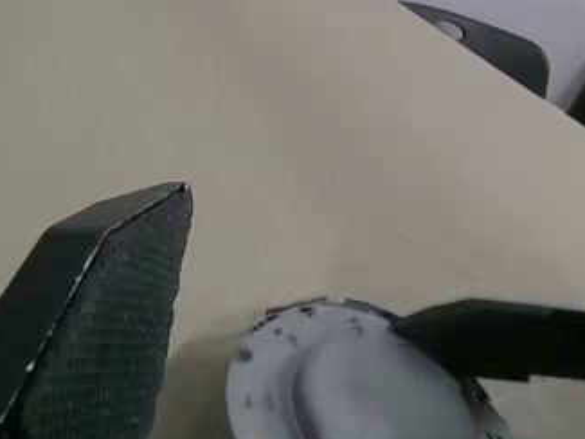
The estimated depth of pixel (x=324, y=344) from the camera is 22.9 cm.
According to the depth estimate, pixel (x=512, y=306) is 24.0 cm from the camera.
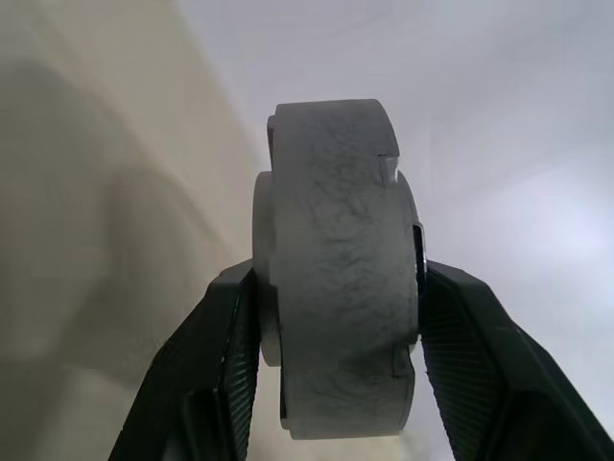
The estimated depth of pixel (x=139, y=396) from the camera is 6.2 cm.
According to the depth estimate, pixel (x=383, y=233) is 7.9 cm from the camera.
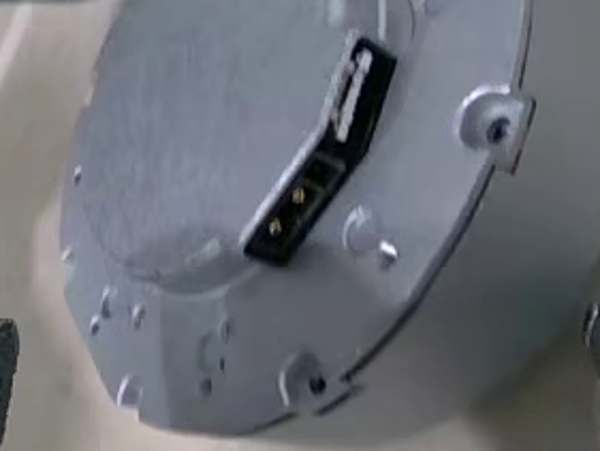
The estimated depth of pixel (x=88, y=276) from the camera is 14.0 cm.
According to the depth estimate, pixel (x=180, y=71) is 12.4 cm from the camera.
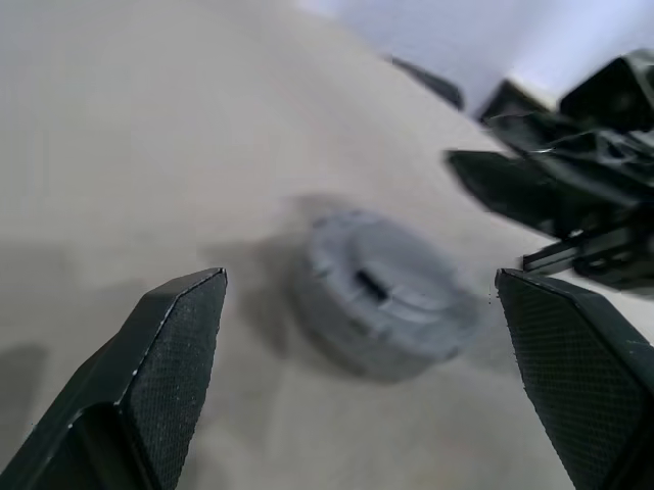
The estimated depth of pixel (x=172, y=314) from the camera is 7.2 cm.
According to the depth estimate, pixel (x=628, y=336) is 6.6 cm from the camera.
